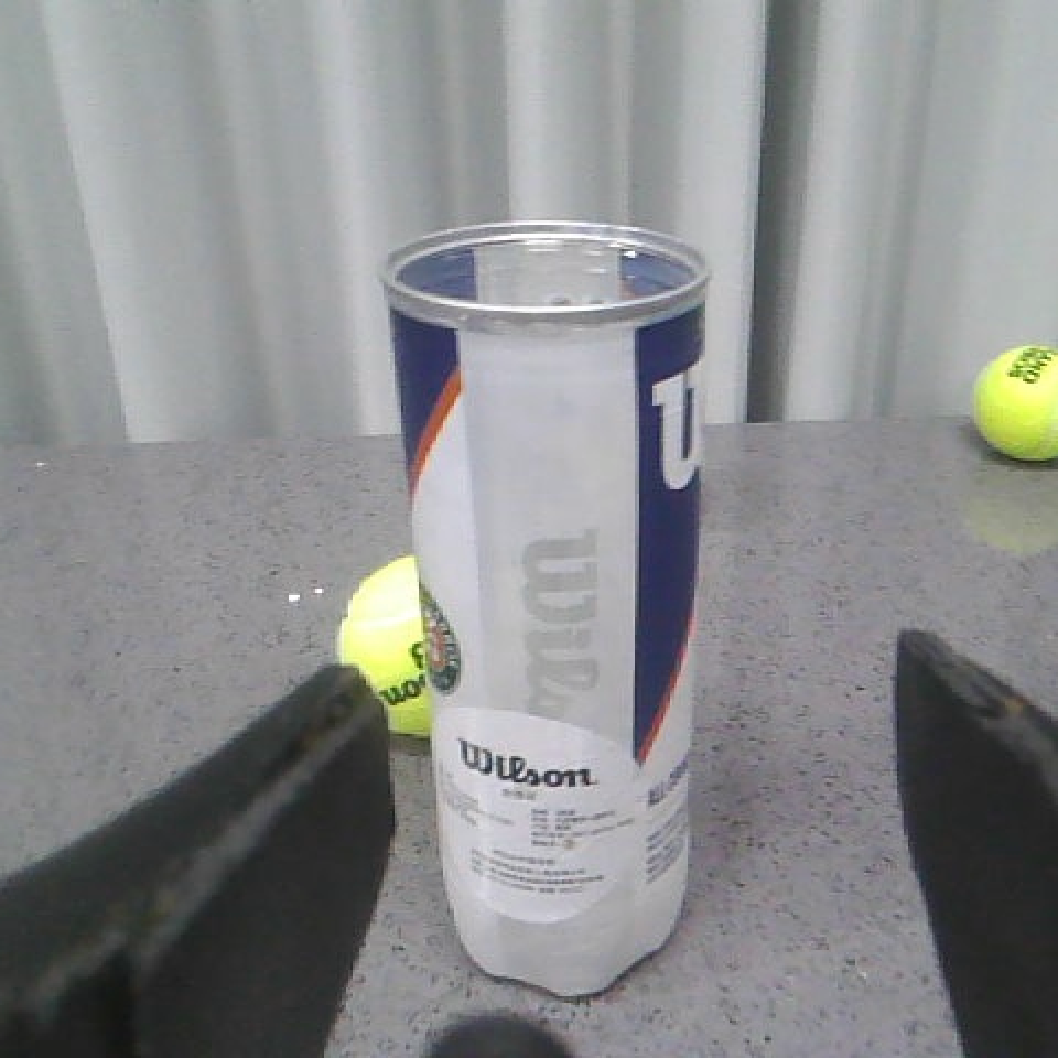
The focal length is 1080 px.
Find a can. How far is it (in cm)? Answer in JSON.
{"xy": [549, 340], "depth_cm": 22.2}
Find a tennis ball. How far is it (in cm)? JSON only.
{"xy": [1034, 397], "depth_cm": 60.8}
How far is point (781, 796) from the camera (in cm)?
39.0
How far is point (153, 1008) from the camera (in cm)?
6.7
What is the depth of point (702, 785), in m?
0.394
